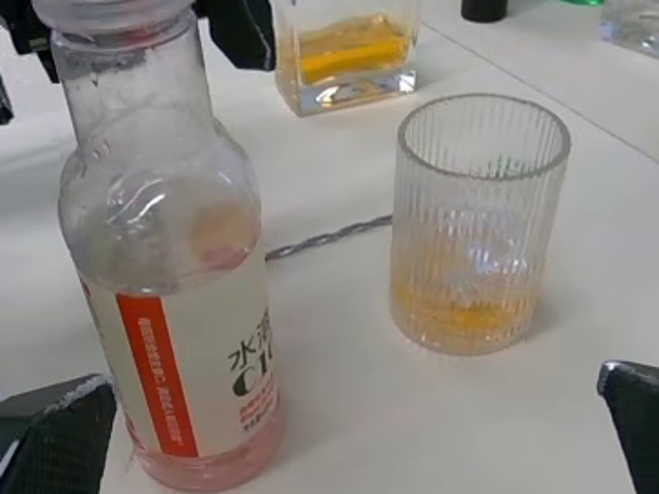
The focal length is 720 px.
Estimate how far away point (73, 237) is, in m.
0.206
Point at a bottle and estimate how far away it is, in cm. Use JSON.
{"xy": [157, 200], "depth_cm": 19.7}
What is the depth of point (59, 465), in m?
0.080
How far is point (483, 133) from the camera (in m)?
0.318
